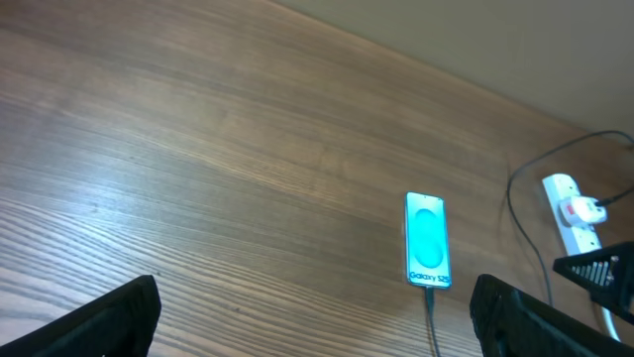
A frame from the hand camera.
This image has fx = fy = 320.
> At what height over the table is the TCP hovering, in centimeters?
33.6 centimetres.
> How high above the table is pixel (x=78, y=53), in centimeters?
0.0 centimetres.
